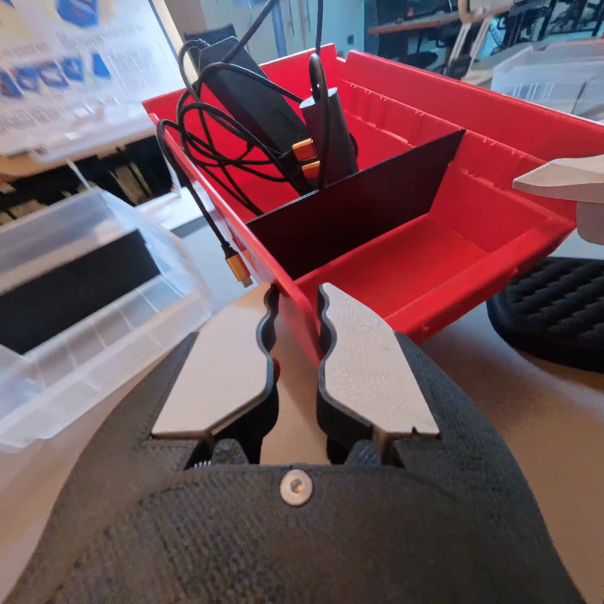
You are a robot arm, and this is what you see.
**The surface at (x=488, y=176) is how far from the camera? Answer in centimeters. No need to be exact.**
21

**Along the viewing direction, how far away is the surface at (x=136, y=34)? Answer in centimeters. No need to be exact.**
40

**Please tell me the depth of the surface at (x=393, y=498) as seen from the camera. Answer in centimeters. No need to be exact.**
5

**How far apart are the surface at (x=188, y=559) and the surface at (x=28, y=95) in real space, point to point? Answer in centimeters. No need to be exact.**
57

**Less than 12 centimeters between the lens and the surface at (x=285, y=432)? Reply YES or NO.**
NO.

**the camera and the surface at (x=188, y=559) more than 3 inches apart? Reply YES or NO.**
NO.

